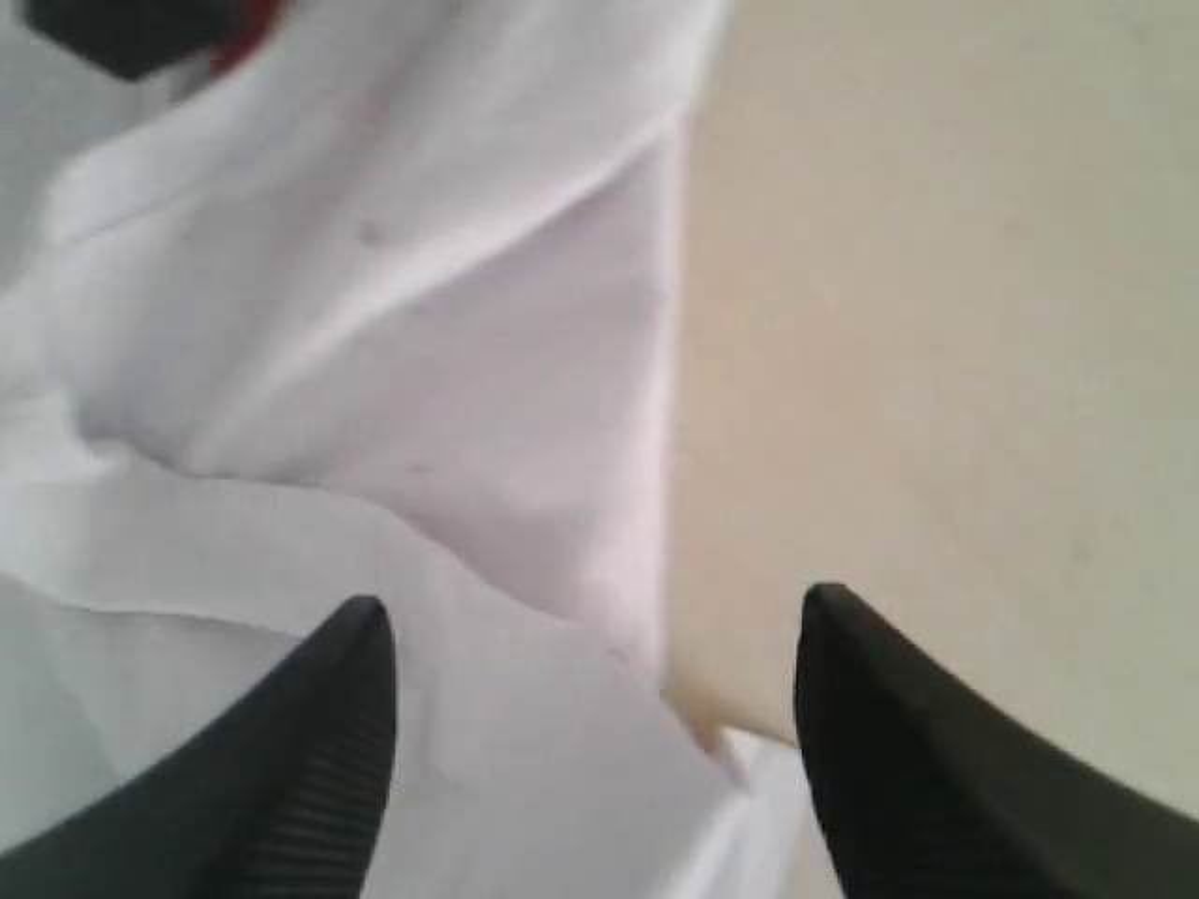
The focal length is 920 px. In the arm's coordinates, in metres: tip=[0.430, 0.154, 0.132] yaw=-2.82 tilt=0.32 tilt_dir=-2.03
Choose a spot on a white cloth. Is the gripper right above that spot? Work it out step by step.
White cloth: at (347, 309)
Spot straight below the gripper: (484, 471)
Gap right in the picture ≈ -0.034 m
Gap up in the picture ≈ 0.042 m
Picture right, in the arm's axes = (cos(yaw), sin(yaw)) = (cos(-2.82), sin(-2.82)) = (-0.949, -0.316)
Picture up, in the arm's axes = (-sin(yaw), cos(yaw)) = (0.316, -0.949)
Move = gap right * picture right + gap up * picture up = -0.034 * (-0.949, -0.316) + 0.042 * (0.316, -0.949) = (0.046, -0.029) m
New position = tip + move = (0.430, 0.154) + (0.046, -0.029) = (0.476, 0.125) m
Length of the move = sqrt(0.046^2 + (-0.029)^2) = 0.054 m
Lined up (within 0.02 m)? 0.054 >= 0.02, so no
